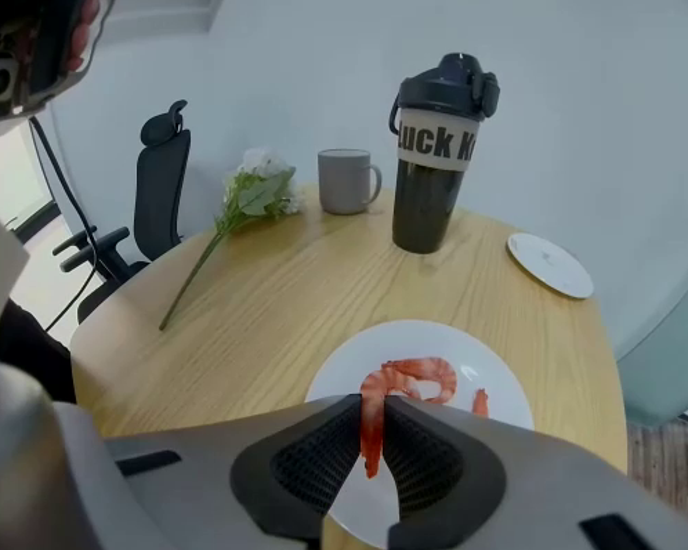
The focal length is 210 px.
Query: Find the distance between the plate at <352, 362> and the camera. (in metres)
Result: about 0.14 metres
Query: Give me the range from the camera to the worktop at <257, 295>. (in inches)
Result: about 8 inches
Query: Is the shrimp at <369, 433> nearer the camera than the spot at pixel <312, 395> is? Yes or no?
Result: yes
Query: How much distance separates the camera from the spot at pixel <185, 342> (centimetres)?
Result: about 17 centimetres
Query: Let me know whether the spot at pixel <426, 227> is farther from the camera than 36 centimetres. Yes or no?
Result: no
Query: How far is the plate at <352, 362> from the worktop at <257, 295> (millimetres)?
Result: about 127 millimetres
